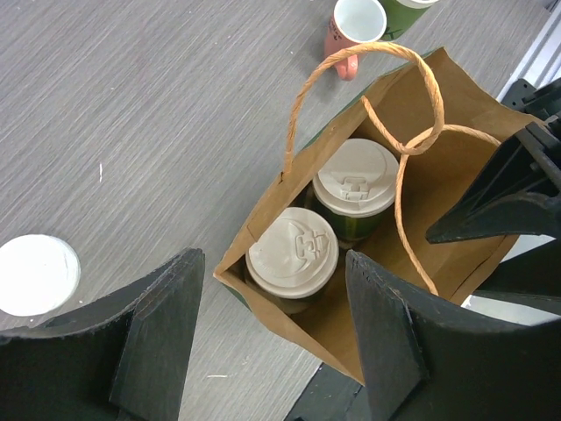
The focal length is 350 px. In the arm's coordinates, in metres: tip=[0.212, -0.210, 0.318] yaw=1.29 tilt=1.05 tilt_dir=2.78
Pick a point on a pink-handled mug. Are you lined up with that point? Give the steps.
Pink-handled mug: pixel (351, 26)
Spot straight below the gripper: (247, 263)
Error right in the picture ≈ 0.128 m
Error up in the picture ≈ 0.300 m
Picture right, in the arm's axes = (cos(yaw), sin(yaw)) = (cos(1.29), sin(1.29)) = (0.277, 0.961)
Picture up, in the arm's axes = (-sin(yaw), cos(yaw)) = (-0.961, 0.277)
Move = error right * picture right + error up * picture up = 0.128 * (0.277, 0.961) + 0.300 * (-0.961, 0.277) = (-0.253, 0.206) m
New position = tip + move = (0.212, -0.210) + (-0.253, 0.206) = (-0.041, -0.004) m
Distance to move = sqrt((-0.253)^2 + 0.206^2) = 0.326 m
Lined up (within 0.02 m)? 0.326 >= 0.02, so no
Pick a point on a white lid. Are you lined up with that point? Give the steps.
White lid: pixel (35, 274)
Spot straight below the gripper: (247, 263)
Error right in the picture ≈ -0.228 m
Error up in the picture ≈ -0.011 m
Picture right, in the arm's axes = (cos(yaw), sin(yaw)) = (cos(1.29), sin(1.29)) = (0.277, 0.961)
Picture up, in the arm's axes = (-sin(yaw), cos(yaw)) = (-0.961, 0.277)
Move = error right * picture right + error up * picture up = -0.228 * (0.277, 0.961) + (-0.011) * (-0.961, 0.277) = (-0.053, -0.222) m
New position = tip + move = (0.212, -0.210) + (-0.053, -0.222) = (0.159, -0.432) m
Distance to move = sqrt((-0.053)^2 + (-0.222)^2) = 0.228 m
Lined up (within 0.02 m)? 0.228 >= 0.02, so no
